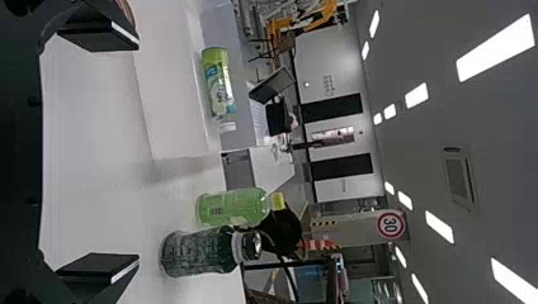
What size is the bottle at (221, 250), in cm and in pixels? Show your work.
Real size ≈ 14.0 cm
Opposite edges: (160, 255), (261, 247)
Apparent size = √((261 - 160)² + (255 - 247)²) = 101 px
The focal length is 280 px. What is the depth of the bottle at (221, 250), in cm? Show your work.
Depth = focal length × real size / apparent size = 280 × 14.0 / 101 = 38.8 cm
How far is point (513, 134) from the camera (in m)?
2.62
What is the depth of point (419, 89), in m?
4.64
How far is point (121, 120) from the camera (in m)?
0.35
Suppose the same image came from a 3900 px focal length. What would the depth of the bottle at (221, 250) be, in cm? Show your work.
Depth = focal length × real size / apparent size = 3900 × 14.0 / 101 = 540.6 cm
